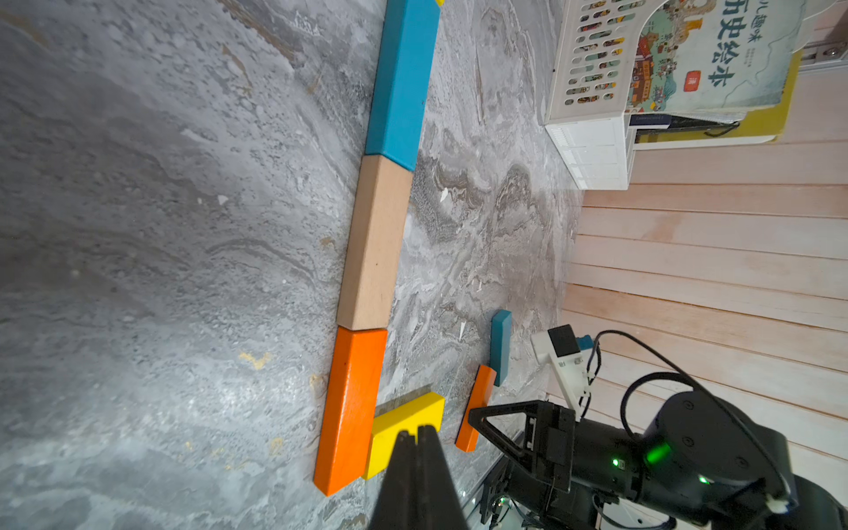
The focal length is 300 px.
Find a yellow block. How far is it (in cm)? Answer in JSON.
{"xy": [422, 411], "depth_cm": 23.3}
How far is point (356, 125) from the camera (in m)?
0.158
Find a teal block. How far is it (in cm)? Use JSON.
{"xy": [410, 26], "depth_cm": 15.9}
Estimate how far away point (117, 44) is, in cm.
8.7
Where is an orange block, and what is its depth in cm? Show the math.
Location: (360, 346)
Edge pixels: (336, 492), (362, 331)
Apparent span = √((362 - 336)² + (492 - 331)²) = 163 px
Actual span ≈ 8.9 cm
Distance from the camera = focal length · actual span / apparent span = 300 · 8.9 / 163 = 16.4 cm
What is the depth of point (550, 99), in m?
0.394
